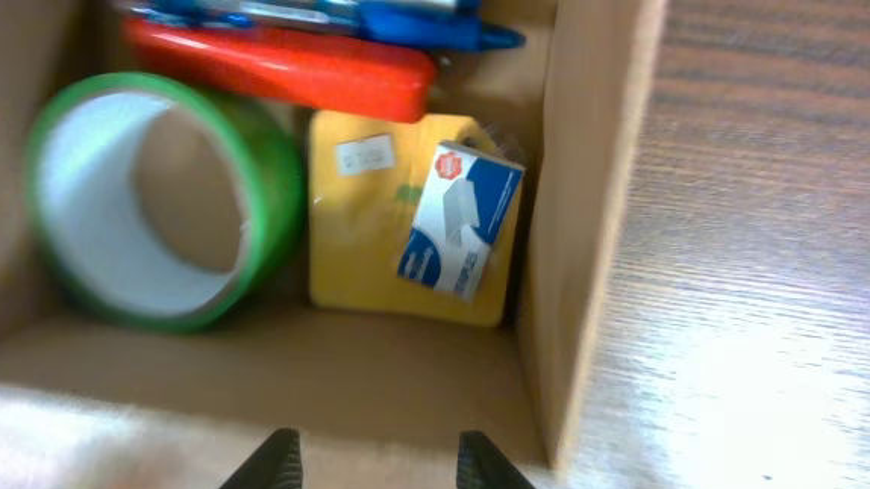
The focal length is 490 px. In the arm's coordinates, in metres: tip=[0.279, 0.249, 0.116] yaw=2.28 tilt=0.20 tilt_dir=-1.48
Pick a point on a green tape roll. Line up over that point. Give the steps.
Green tape roll: at (123, 273)
Going straight down, the gripper lands at: (422, 285)
Error right in the picture ≈ -0.121 m
Error up in the picture ≈ 0.001 m
Picture right, in the arm's axes = (cos(yaw), sin(yaw)) = (cos(2.28), sin(2.28)) = (-0.651, 0.759)
Picture up, in the arm's axes = (-sin(yaw), cos(yaw)) = (-0.759, -0.651)
Move = error right × picture right + error up × picture up = -0.121 × (-0.651, 0.759) + 0.001 × (-0.759, -0.651) = (0.078, -0.092) m
Target = tip + move = (0.279, 0.249) + (0.078, -0.092) = (0.357, 0.157) m
Length of the move = √(0.078² + (-0.092)²) = 0.121 m
Lined up before the move (within 0.02 m)? 0.121 ≥ 0.02, so no
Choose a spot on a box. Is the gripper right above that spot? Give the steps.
Box: at (46, 394)
Going straight down, the gripper lands at: (422, 285)
Error right in the picture ≈ -0.104 m
Error up in the picture ≈ -0.016 m
Picture right, in the arm's axes = (cos(yaw), sin(yaw)) = (cos(2.28), sin(2.28)) = (-0.651, 0.759)
Picture up, in the arm's axes = (-sin(yaw), cos(yaw)) = (-0.759, -0.651)
Move = error right × picture right + error up × picture up = -0.104 × (-0.651, 0.759) + (-0.016) × (-0.759, -0.651) = (0.080, -0.069) m
Target = tip + move = (0.279, 0.249) + (0.080, -0.069) = (0.359, 0.180) m
Length of the move = √(0.080² + (-0.069)²) = 0.106 m
Lined up (within 0.02 m)? 0.106 ≥ 0.02, so no
